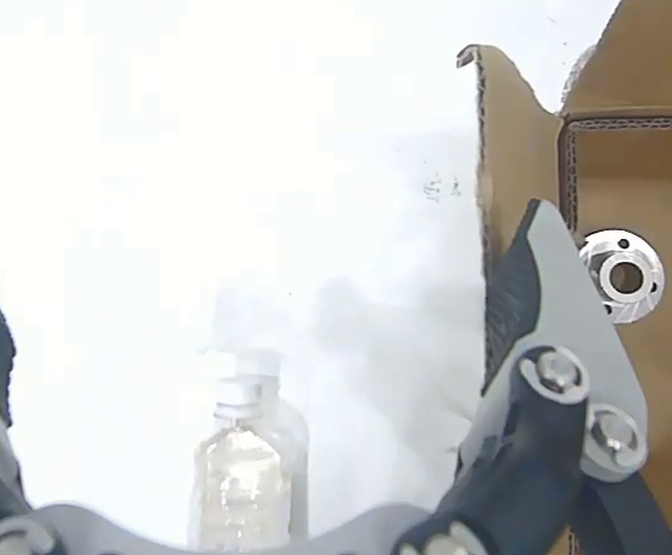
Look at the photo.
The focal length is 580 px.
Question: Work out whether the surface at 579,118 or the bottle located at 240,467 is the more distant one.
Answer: the bottle located at 240,467

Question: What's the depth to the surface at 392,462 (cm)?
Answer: 41 cm

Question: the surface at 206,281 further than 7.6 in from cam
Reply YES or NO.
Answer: YES

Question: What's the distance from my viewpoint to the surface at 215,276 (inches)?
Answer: 16 in

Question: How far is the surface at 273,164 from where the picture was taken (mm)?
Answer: 400 mm

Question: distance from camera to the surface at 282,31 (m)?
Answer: 0.40 m

